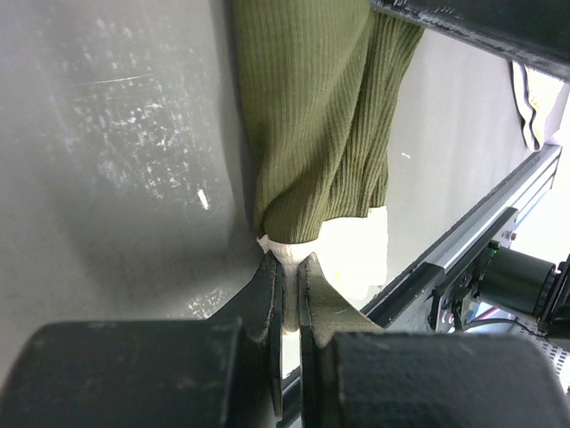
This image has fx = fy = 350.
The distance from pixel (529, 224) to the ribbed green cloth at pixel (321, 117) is five hundred fifty-seven millimetres.
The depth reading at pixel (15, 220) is eighty-four millimetres.
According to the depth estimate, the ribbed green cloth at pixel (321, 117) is one hundred twenty-two millimetres from the camera.
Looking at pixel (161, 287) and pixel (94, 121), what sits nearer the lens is pixel (94, 121).
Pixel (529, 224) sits five hundred thirty-nine millimetres from the camera.
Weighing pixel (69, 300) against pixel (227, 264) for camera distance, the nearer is pixel (69, 300).
